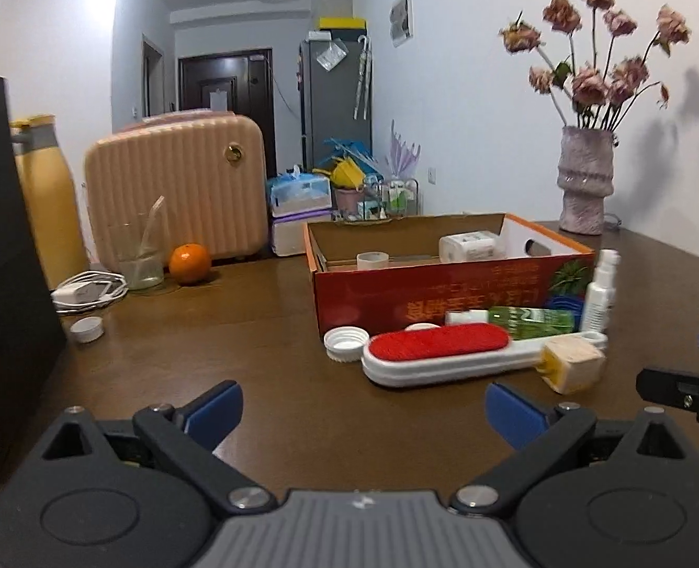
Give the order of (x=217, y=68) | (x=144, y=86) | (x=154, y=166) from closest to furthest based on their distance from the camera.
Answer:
(x=154, y=166), (x=144, y=86), (x=217, y=68)

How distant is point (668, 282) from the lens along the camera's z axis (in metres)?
0.483

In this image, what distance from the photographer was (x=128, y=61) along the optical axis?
235.8 cm

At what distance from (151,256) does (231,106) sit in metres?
4.379

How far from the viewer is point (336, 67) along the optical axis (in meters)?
2.824

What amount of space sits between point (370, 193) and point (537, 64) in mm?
1412

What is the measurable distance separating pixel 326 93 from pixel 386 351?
9.987ft

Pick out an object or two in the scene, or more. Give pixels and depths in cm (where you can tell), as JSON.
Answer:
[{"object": "white packet", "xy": [472, 246], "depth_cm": 53.4}, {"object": "tape roll", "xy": [374, 259]}, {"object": "white cap", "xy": [345, 343], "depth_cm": 35.1}]

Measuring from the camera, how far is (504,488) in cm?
6.0

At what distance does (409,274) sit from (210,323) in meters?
0.229

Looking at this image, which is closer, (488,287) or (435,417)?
(435,417)

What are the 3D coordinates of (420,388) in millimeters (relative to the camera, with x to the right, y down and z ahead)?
(56, 84, 302)

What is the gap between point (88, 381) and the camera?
0.311 m

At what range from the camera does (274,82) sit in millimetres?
4212

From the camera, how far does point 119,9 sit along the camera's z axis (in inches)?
76.91

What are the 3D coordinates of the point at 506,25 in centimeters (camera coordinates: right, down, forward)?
(57.6, -97.4, 114.2)

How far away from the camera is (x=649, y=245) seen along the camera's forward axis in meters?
0.683

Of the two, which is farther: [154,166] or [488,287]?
[154,166]
